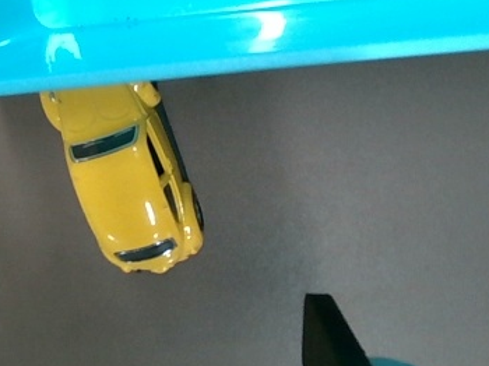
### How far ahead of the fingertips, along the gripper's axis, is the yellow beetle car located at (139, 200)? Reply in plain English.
The remaining forward travel before the fingers are even with the yellow beetle car located at (139, 200) is 61 millimeters.

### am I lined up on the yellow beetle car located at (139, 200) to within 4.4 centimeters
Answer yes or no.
yes

